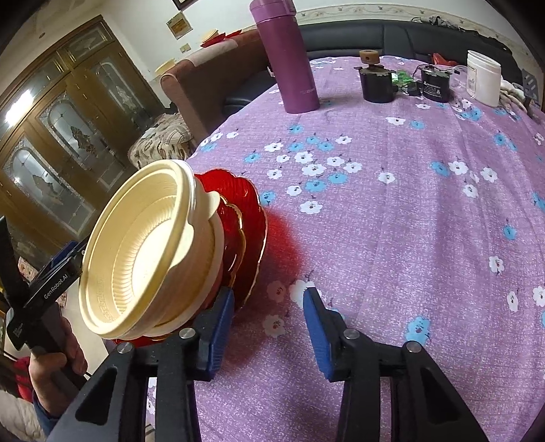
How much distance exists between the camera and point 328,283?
0.162 meters

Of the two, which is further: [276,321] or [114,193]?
[114,193]

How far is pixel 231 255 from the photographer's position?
170 millimetres

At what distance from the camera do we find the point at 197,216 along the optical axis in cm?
11.7

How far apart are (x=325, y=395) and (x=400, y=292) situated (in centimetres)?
9.4

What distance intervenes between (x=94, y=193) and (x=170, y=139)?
5.872 feet

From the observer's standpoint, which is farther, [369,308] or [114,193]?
[114,193]

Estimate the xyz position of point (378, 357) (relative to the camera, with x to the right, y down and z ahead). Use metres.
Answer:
(0.041, 0.051, 0.062)

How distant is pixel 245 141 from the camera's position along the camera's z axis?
1.081 feet

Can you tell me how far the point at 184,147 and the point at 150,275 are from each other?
1.634 meters

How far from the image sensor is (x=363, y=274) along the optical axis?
0.514 feet

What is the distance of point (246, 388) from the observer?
12.7 cm

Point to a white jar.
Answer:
(484, 78)

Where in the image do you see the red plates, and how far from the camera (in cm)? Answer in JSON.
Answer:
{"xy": [251, 218], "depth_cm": 17.6}

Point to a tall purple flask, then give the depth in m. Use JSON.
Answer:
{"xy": [288, 53], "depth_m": 0.258}

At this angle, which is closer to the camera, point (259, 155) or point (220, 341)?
point (220, 341)

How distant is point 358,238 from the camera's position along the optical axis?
0.176 m

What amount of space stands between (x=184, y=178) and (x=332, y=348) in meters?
0.124

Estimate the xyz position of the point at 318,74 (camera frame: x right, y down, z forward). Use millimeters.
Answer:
(116, -369, 440)

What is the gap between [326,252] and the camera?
0.587ft
